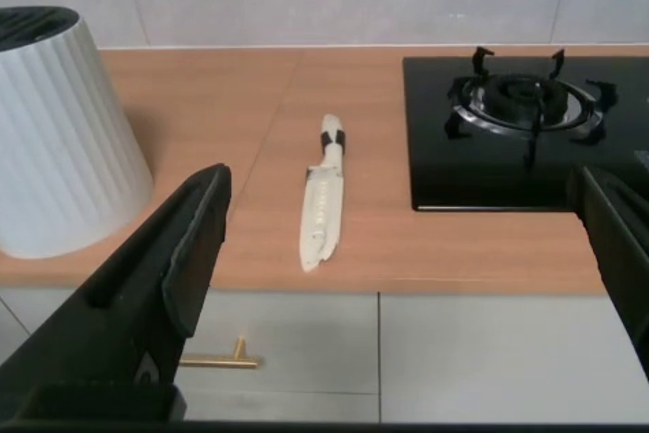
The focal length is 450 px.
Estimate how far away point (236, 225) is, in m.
0.467
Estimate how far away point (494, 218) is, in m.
0.470
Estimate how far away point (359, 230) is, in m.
0.459
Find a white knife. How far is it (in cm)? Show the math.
Position in the image: (323, 188)
Endpoints: (306, 191), (342, 196)
Size in the image = √((342 − 306)² + (196 − 191)²) = 36 px
Real size ≈ 4.1 cm
Depth = focal length × real size ÷ size in the image = 450 × 4.1 ÷ 36 = 51.2 cm
